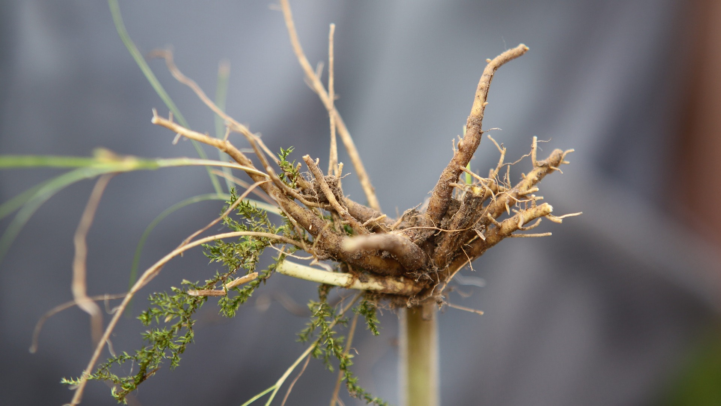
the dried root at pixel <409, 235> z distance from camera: 129 millimetres
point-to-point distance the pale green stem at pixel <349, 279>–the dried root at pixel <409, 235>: 21 millimetres
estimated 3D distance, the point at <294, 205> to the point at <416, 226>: 34 millimetres
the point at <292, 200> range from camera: 122 millimetres
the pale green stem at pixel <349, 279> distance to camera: 130 millimetres
